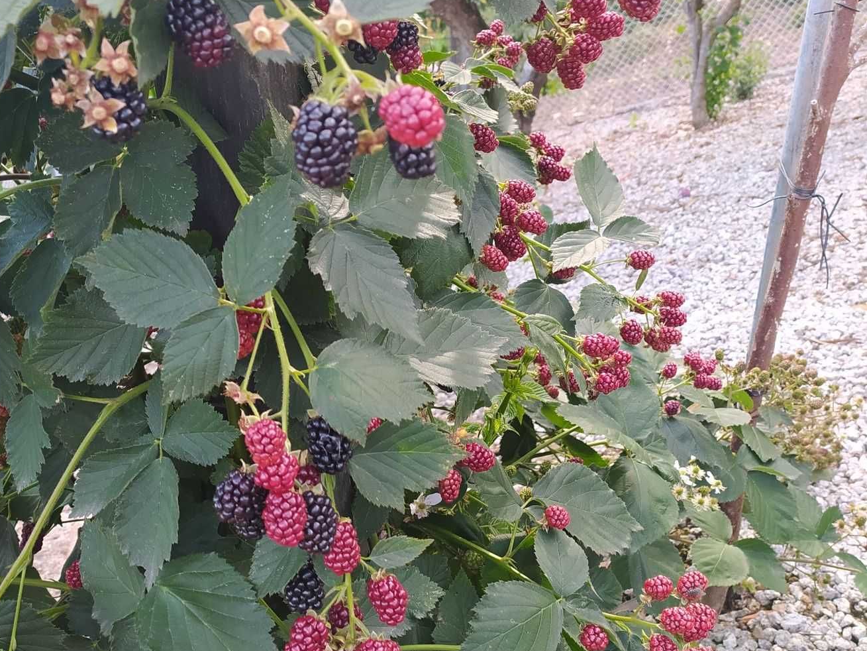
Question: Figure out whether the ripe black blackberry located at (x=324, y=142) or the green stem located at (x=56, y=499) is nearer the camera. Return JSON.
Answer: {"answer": "ripe black blackberry"}

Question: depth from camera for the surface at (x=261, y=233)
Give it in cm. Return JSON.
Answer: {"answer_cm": 33.5}

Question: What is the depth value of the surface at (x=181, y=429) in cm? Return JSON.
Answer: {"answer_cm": 37.7}

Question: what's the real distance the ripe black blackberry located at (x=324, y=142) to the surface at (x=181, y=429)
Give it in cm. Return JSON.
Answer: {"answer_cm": 14.3}

